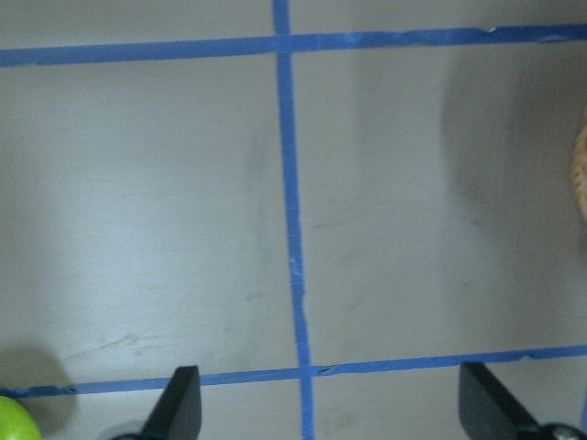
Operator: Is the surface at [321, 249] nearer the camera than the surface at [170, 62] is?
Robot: no
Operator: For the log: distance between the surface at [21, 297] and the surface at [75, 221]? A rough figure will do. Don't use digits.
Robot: seven centimetres
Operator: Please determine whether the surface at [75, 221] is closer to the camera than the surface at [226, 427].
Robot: yes
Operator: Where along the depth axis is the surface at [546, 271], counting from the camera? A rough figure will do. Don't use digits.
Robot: thirty-one centimetres
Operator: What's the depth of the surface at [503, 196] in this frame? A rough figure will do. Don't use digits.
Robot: twenty-nine centimetres
